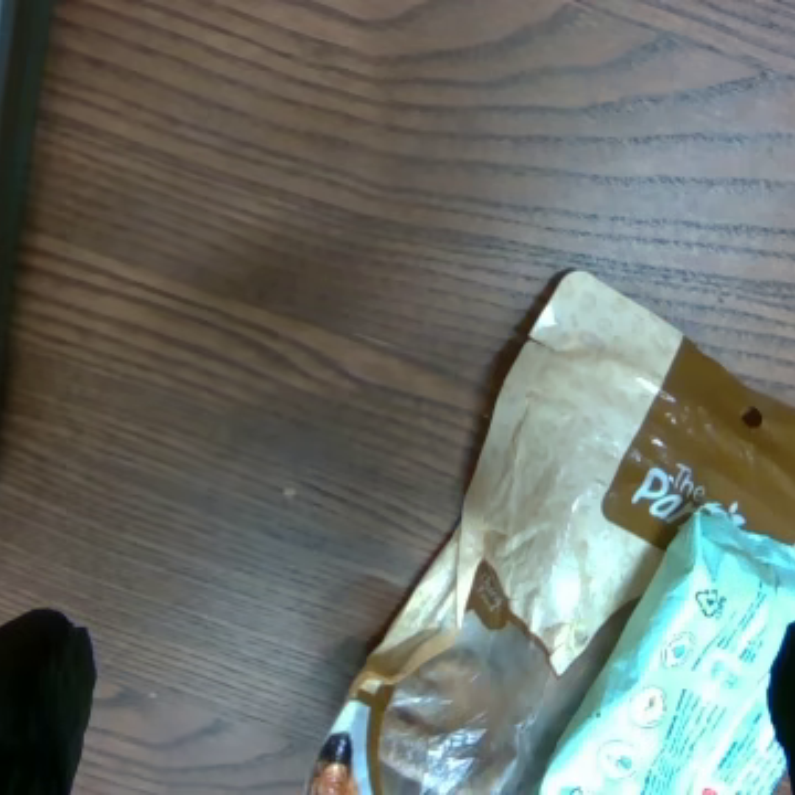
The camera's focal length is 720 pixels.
Before grasping, the arm should get the shiny crinkled plastic wrapper at x=632, y=440 into the image centre. Should the camera yaw left or right? right
Is nudging the teal-and-white plastic packet at x=668, y=736 to the right in the camera frame the way to close the gap between it and the gripper? no
In a coordinate system for this image where y increases upward, would the teal-and-white plastic packet at x=668, y=736 get a higher y value than the shiny crinkled plastic wrapper at x=632, y=440? no
If I crop the image to keep only what lies right of the gripper, will the shiny crinkled plastic wrapper at x=632, y=440 still be in the crop? yes
